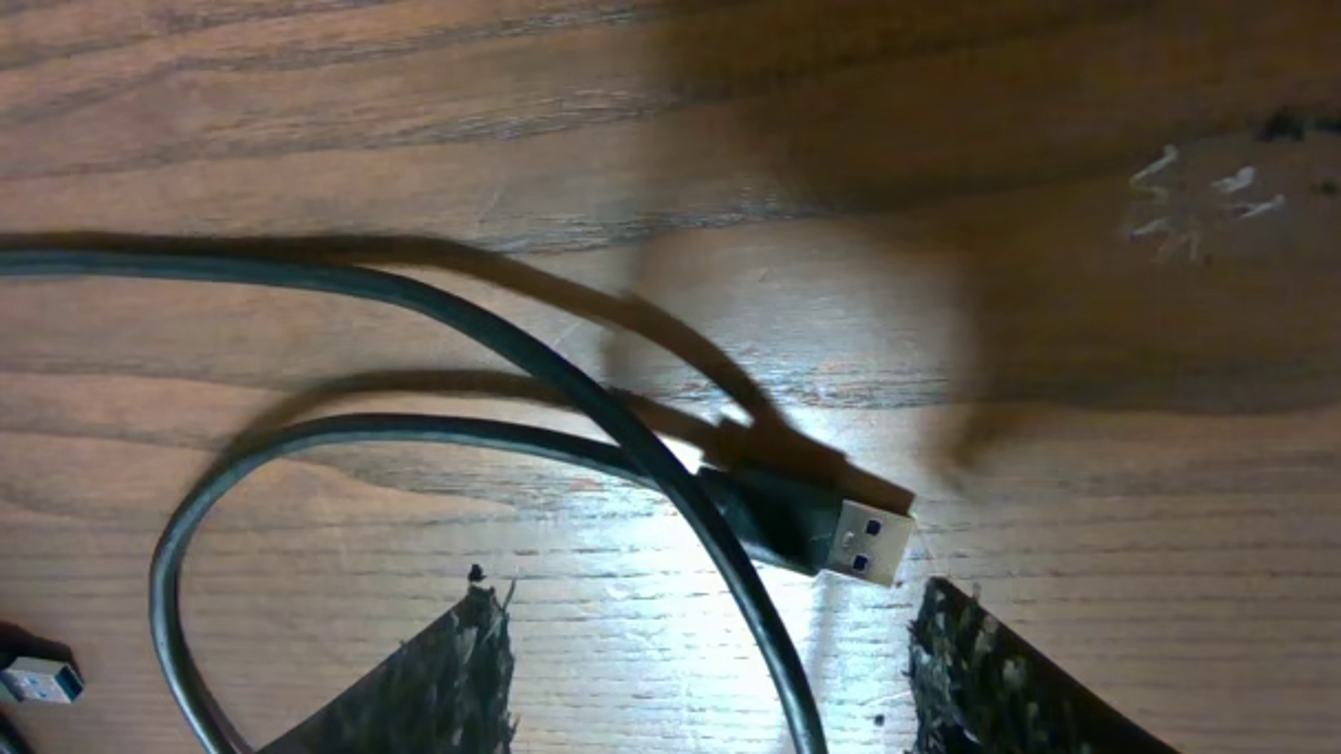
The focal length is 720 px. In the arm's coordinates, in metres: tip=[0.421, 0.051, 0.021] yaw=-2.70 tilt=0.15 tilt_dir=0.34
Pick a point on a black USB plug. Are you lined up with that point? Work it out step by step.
Black USB plug: pixel (806, 530)
Going straight down, the gripper lands at: (717, 569)
Gap right in the picture ≈ 0.014 m
Gap up in the picture ≈ 0.006 m
Picture right, in the arm's axes = (cos(yaw), sin(yaw)) = (cos(-2.70), sin(-2.70)) = (-0.904, -0.427)
Picture up, in the arm's axes = (-sin(yaw), cos(yaw)) = (0.427, -0.904)
Move = gap right × picture right + gap up × picture up = 0.014 × (-0.904, -0.427) + 0.006 × (0.427, -0.904) = (-0.010, -0.011) m
Goal = tip + move = (0.421, 0.051) + (-0.010, -0.011) = (0.411, 0.040) m
Length of the move = √((-0.010)² + (-0.011)²) = 0.015 m
Lined up (within 0.02 m)? 0.015 < 0.02, so yes
